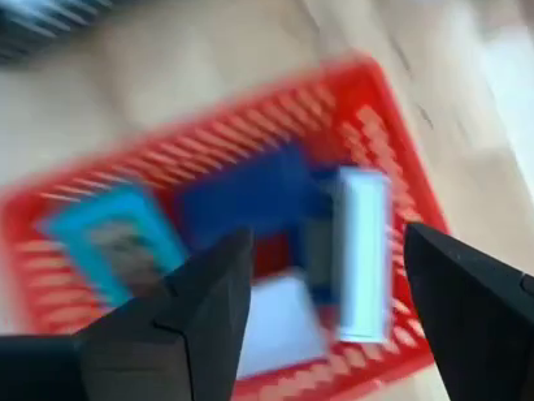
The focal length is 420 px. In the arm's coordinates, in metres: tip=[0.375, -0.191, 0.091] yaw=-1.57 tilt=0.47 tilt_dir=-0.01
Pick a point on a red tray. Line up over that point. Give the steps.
Red tray: at (329, 110)
Going straight down, the gripper lands at: (321, 236)
Offset right in the picture ≈ 0.003 m
Offset up in the picture ≈ 0.052 m
Picture right, in the arm's axes = (cos(yaw), sin(yaw)) = (cos(-1.57), sin(-1.57)) = (0.001, -1.000)
Picture up, in the arm's axes = (-sin(yaw), cos(yaw)) = (1.000, 0.001)
Move = offset right * picture right + offset up * picture up = 0.003 * (0.001, -1.000) + 0.052 * (1.000, 0.001) = (0.052, -0.003) m
Target = tip + move = (0.375, -0.191) + (0.052, -0.003) = (0.427, -0.194) m
Length of the move = sqrt(0.052^2 + (-0.003)^2) = 0.052 m
Lined up already (within 0.02 m)? 0.052 >= 0.02, so no
